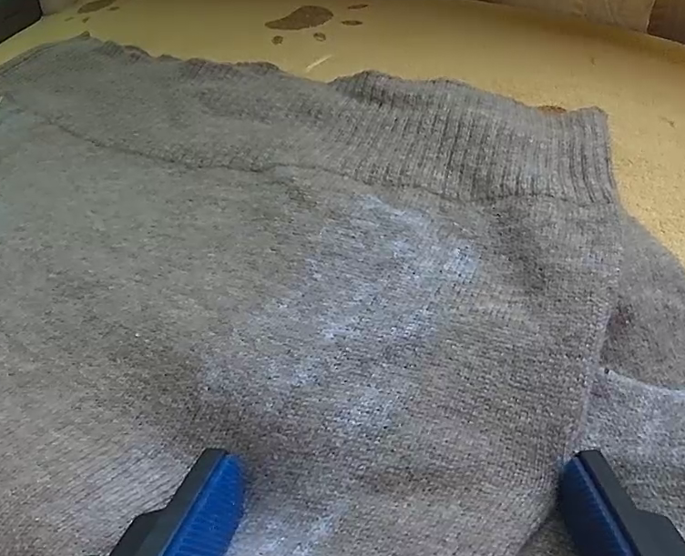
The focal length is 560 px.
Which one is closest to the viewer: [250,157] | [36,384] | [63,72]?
[36,384]

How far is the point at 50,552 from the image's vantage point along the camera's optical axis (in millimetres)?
94

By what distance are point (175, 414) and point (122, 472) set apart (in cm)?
1.9

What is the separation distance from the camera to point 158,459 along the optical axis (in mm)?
114

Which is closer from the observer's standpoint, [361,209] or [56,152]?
[361,209]

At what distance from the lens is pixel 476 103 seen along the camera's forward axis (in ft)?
0.659

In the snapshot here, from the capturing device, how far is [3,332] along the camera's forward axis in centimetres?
14.2

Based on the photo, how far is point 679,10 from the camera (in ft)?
0.830

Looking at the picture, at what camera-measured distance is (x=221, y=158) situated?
202 mm

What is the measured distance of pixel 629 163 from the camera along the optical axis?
0.201m

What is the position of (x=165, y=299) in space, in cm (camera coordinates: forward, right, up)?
(15.1, -4.9, -0.6)

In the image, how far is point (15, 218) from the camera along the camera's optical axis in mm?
187

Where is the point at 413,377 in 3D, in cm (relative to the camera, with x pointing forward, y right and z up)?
(12.3, 1.6, -2.2)

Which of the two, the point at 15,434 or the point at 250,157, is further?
the point at 250,157

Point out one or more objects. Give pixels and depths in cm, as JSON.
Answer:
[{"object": "grey knitted sweater", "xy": [250, 309], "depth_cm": 14.5}]

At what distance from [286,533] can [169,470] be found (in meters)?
0.030

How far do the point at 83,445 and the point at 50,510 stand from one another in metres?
0.018

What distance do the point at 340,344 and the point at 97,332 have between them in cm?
6.7
